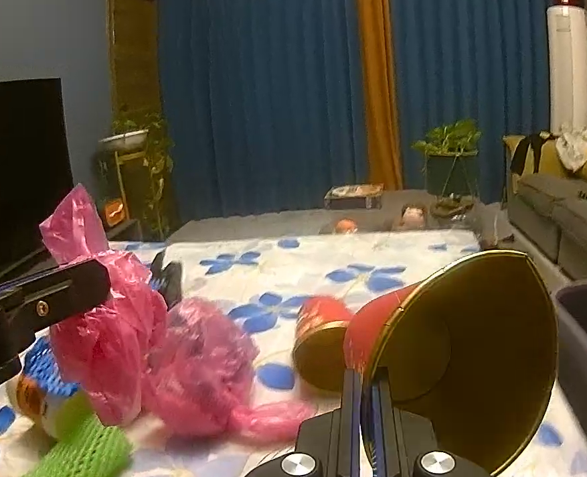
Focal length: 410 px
[request] The spot at pixel 386,106 or the spot at pixel 61,59, which one's closer?
Options: the spot at pixel 61,59 | the spot at pixel 386,106
[reply] the spot at pixel 61,59
[request] Pick the farther one: the spot at pixel 349,281 or the spot at pixel 470,155.
Options: the spot at pixel 470,155 | the spot at pixel 349,281
[reply] the spot at pixel 470,155
[request] whats closer to the camera the spot at pixel 430,140 or the spot at pixel 484,112
Options: the spot at pixel 484,112 | the spot at pixel 430,140
[reply] the spot at pixel 430,140
[request] What's the camera depth reading for the spot at pixel 373,57?
Options: 6.4 ft | 16.0 ft | 10.1 ft | 25.5 ft
[reply] 10.1 ft
